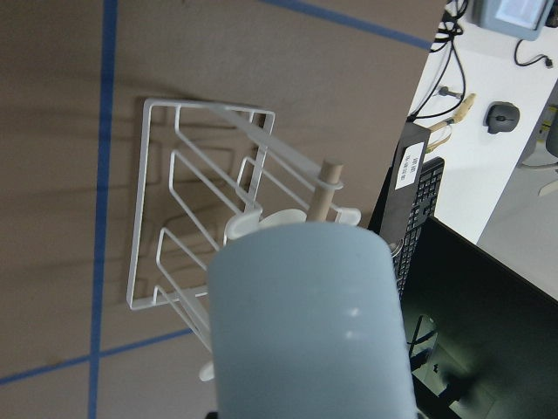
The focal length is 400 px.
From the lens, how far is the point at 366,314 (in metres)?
0.126

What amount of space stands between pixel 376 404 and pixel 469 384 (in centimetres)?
67.3

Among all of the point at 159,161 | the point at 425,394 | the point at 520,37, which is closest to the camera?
the point at 159,161

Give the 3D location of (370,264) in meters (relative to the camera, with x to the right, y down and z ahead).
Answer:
(0.031, 0.019, 0.137)

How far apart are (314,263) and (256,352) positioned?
3.2cm

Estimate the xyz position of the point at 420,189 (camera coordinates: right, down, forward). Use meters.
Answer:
(0.292, -0.038, 0.838)

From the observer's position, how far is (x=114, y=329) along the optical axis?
45.0 centimetres

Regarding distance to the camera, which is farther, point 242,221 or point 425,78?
point 425,78

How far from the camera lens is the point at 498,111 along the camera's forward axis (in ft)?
2.877

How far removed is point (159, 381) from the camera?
53.5cm

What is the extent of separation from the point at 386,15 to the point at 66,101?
1.143 feet

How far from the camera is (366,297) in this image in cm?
13.0

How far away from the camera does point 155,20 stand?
1.061ft

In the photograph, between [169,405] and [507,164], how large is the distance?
99.1 centimetres

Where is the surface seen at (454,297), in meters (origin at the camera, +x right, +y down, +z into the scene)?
(0.286, 0.146, 0.660)

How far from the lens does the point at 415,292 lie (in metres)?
0.736

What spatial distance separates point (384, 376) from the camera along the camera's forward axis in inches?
4.82

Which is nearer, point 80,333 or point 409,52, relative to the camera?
point 80,333

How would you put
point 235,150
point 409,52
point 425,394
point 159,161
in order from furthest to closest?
point 425,394 → point 409,52 → point 235,150 → point 159,161

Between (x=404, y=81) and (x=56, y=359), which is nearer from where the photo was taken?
(x=56, y=359)

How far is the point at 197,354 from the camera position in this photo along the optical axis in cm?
55.3

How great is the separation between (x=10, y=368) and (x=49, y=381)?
1.88 inches

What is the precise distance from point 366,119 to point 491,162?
64.1 centimetres
